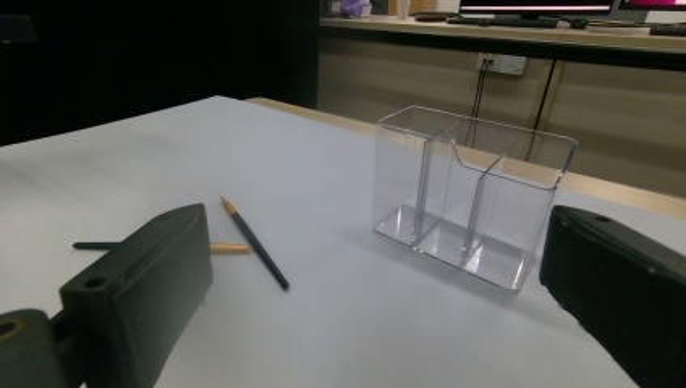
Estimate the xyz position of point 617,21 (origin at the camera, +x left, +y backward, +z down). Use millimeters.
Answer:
(-1099, -1396, -685)

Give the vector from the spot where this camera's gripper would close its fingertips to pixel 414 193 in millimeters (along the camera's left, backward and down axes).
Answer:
(-46, -154, -6)

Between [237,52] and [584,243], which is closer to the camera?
[584,243]

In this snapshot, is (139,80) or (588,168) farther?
(588,168)

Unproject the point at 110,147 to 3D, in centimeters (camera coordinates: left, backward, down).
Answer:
(31.0, -46.8, -6.1)

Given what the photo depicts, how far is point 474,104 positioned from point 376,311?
1421 mm

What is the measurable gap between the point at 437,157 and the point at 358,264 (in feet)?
0.332

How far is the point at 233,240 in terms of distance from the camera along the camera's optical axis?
0.299m

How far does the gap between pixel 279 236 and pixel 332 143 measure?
222 millimetres

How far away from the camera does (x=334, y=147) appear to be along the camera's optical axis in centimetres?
47.8

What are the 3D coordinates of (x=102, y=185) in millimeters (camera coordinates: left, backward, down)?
(261, -380, -9)

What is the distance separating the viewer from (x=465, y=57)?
1.419 meters

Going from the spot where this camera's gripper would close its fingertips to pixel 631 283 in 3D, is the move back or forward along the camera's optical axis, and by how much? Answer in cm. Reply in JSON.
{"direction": "back", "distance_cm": 4.9}

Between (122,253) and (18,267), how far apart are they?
29.3cm

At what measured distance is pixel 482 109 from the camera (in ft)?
4.803

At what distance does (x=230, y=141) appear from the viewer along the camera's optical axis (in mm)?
497

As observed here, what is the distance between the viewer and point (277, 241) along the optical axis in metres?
0.298

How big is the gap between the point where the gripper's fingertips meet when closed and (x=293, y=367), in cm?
13.0

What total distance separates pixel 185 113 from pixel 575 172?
140.8 centimetres

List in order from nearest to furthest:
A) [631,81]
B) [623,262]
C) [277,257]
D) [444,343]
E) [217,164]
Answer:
[623,262], [444,343], [277,257], [217,164], [631,81]

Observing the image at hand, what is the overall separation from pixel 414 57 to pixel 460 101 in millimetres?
280

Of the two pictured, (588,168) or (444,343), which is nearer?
(444,343)

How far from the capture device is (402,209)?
0.282 m

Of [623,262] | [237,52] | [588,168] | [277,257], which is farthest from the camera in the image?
[237,52]

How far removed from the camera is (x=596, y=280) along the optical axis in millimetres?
70

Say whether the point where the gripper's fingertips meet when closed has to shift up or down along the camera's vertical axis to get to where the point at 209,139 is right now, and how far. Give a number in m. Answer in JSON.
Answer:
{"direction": "up", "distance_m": 0.082}

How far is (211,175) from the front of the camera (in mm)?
404
